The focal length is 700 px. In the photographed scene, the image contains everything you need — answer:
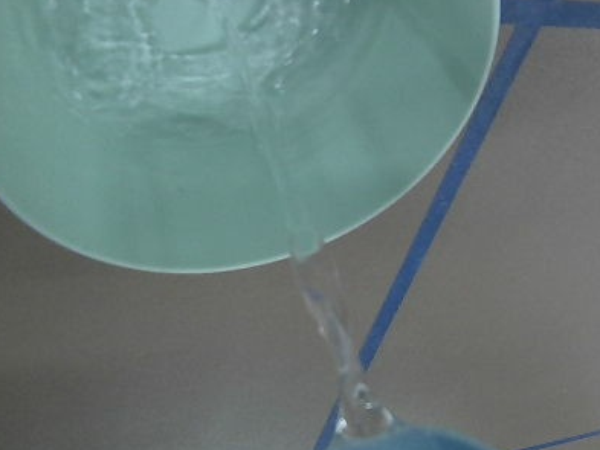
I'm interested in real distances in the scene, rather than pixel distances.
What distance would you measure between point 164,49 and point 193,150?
0.105ft

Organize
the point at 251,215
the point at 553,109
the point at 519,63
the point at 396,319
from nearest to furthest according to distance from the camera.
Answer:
the point at 251,215 → the point at 519,63 → the point at 553,109 → the point at 396,319

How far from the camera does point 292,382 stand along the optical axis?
35.3 cm

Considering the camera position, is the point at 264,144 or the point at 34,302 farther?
the point at 34,302

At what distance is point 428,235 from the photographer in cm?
29.5

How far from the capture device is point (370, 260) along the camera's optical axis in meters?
0.295

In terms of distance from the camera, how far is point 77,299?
25.8cm

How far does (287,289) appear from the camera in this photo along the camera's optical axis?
0.292 meters

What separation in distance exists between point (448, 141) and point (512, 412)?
0.353 meters

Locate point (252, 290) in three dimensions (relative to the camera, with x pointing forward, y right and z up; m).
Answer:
(0.286, -0.019, -0.027)

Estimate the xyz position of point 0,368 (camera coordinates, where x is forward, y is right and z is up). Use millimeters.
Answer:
(276, -113, -55)

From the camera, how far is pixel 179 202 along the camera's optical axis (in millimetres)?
201

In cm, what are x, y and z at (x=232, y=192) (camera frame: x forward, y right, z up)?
(20.7, -1.9, 0.9)

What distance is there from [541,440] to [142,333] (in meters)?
0.392

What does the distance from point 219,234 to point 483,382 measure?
0.280 metres

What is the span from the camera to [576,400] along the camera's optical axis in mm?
508

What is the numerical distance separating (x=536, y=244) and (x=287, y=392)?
0.145m

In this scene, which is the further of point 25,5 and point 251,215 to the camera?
point 251,215

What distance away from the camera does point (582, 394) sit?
50.0cm

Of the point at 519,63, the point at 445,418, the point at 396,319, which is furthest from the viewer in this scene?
the point at 445,418

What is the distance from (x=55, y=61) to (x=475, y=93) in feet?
0.340

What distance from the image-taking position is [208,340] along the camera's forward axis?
0.304 metres

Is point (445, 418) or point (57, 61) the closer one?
point (57, 61)
